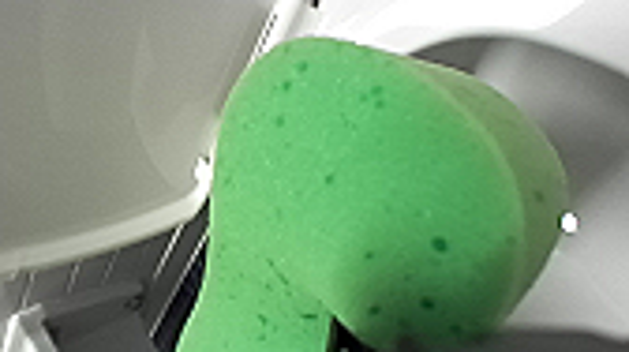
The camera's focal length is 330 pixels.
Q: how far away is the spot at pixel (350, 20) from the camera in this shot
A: Roughly 0.221 metres.
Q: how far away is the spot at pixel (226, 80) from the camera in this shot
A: Roughly 0.267 metres.
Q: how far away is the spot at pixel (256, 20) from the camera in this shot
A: Roughly 0.242 metres.
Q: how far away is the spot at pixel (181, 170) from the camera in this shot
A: Roughly 0.292 metres.
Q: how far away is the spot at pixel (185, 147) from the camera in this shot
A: Roughly 0.286 metres.
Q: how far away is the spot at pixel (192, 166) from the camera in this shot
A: Roughly 0.296 metres.
